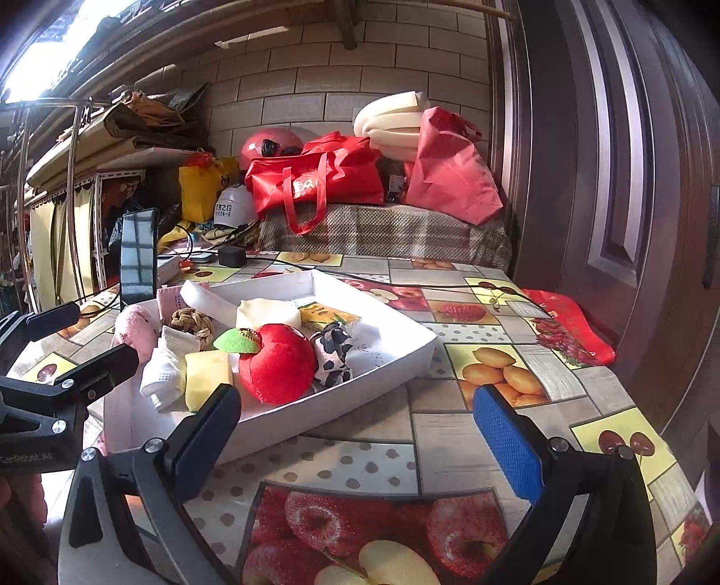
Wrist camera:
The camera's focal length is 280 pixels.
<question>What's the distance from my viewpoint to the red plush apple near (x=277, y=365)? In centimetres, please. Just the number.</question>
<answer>20.0</answer>
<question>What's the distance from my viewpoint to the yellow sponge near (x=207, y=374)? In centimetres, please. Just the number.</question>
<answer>20.0</answer>
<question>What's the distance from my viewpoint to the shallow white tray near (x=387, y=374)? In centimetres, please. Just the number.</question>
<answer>22.9</answer>
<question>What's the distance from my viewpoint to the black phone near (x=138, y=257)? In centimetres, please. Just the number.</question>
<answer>32.0</answer>
